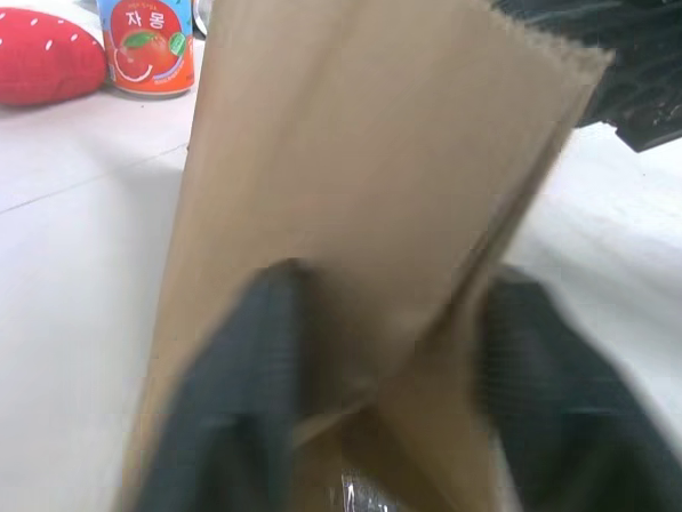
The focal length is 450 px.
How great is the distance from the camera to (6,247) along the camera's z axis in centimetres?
19.9

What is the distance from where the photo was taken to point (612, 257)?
0.861ft

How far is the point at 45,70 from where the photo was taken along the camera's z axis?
0.942 feet

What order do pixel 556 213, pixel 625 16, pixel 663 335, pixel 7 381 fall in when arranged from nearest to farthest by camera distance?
1. pixel 625 16
2. pixel 7 381
3. pixel 663 335
4. pixel 556 213

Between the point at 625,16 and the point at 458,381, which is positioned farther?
the point at 625,16

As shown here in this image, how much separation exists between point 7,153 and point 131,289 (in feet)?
0.50

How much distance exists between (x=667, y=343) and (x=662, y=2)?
0.17 metres

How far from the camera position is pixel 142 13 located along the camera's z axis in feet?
1.01

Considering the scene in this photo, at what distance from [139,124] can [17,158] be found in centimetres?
8.1

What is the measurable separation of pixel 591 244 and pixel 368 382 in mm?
237

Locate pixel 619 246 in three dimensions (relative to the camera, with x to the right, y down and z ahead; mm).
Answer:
(171, -6, 274)

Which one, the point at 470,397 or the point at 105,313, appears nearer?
the point at 470,397

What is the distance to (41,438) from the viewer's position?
0.14m

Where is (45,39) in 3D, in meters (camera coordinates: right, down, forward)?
(-0.193, -0.141, 0.289)

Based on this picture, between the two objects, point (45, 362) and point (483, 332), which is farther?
point (45, 362)

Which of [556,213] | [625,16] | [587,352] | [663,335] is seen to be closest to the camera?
[587,352]

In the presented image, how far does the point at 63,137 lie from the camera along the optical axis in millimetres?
287

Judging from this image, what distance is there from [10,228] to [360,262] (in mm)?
206

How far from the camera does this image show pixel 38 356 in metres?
0.16

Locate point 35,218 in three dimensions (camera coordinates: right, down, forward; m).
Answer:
(-0.149, -0.018, 0.218)

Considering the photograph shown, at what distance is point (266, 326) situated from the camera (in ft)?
0.22

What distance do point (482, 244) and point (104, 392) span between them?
0.14 m

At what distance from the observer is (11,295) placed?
0.581 ft
